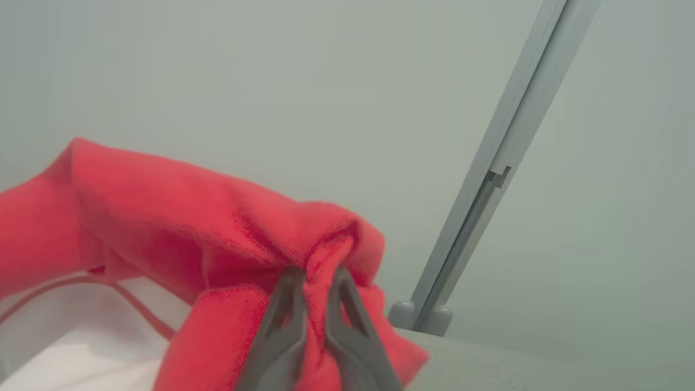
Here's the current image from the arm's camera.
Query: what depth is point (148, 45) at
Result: 50.6 cm.
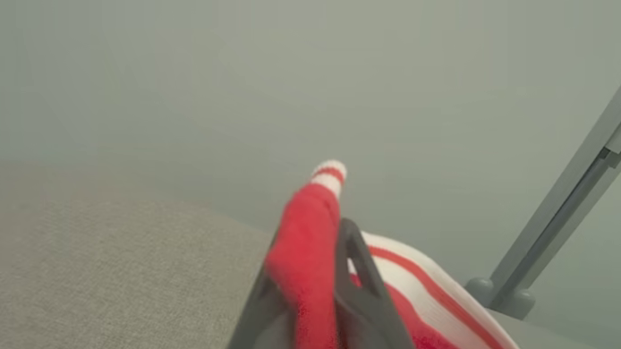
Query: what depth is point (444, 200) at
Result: 63.8 cm.
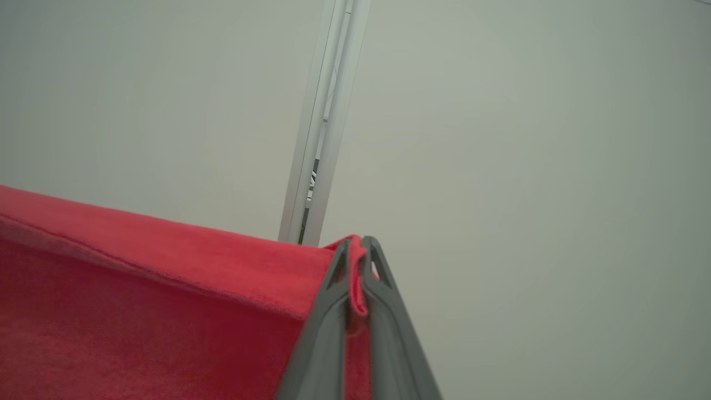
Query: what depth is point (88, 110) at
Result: 52.7 cm.
